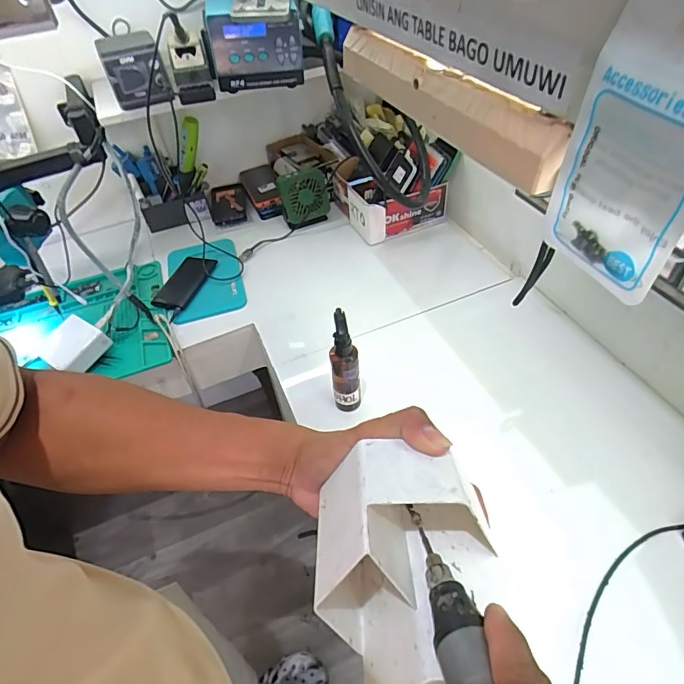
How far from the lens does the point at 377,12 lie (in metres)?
0.380

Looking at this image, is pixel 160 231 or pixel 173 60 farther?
pixel 160 231

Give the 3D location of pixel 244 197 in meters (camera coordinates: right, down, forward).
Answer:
(-0.223, -0.329, 1.018)

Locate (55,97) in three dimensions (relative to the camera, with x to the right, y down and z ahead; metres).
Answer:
(-0.512, -0.437, 0.796)

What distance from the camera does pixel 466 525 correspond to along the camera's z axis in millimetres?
295

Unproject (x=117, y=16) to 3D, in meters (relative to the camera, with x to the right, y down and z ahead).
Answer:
(-0.379, -0.548, 0.750)

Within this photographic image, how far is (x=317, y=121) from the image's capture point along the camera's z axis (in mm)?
993

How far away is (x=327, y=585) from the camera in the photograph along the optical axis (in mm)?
244

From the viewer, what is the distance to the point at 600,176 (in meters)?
0.238

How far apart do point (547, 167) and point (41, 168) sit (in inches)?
30.44

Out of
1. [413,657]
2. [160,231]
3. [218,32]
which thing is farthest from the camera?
[160,231]

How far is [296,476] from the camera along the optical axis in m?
0.338

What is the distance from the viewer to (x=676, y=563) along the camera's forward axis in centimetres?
47.6

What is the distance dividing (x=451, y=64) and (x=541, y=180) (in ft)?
0.415

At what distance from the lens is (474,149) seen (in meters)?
0.325

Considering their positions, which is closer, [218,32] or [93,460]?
[93,460]

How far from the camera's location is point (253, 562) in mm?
1267

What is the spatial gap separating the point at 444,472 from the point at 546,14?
0.269m

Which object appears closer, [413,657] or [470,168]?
[413,657]

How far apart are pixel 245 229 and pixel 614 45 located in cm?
84.1

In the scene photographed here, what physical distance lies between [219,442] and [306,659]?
3.266ft

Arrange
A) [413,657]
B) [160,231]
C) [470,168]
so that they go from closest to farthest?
[413,657] < [470,168] < [160,231]

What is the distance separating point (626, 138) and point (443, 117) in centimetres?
16.1
